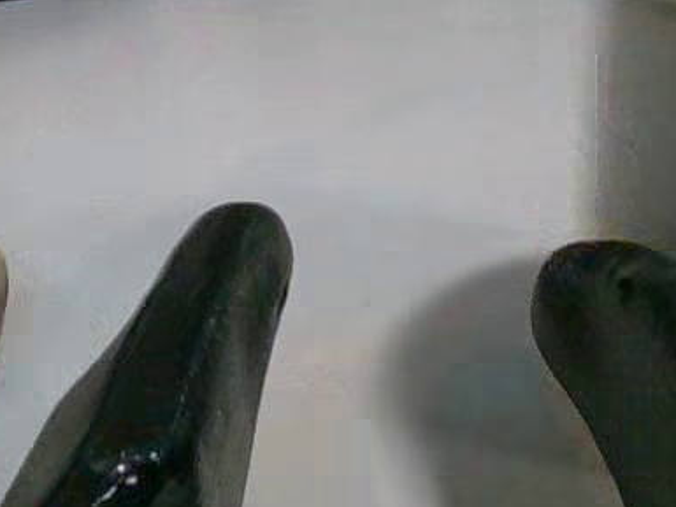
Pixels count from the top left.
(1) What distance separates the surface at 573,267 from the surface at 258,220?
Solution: about 42 millimeters
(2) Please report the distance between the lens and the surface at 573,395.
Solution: about 103 millimeters
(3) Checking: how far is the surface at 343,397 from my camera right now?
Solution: about 137 millimeters
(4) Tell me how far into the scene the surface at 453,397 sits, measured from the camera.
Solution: about 133 millimeters
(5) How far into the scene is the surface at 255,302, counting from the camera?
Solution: about 86 millimeters
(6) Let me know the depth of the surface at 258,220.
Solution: about 95 millimeters
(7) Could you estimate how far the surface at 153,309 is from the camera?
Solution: about 73 millimeters
